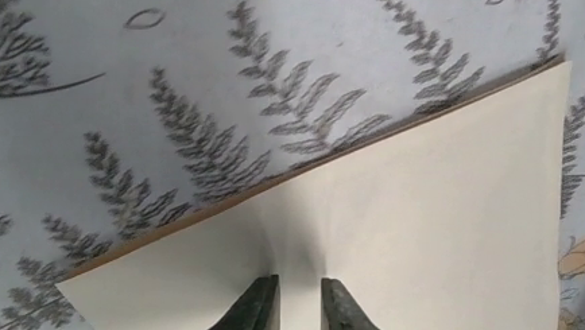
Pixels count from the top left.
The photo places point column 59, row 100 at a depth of 0.108 m.
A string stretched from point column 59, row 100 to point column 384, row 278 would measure 0.097 m.
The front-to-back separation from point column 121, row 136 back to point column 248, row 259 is 0.026 m.
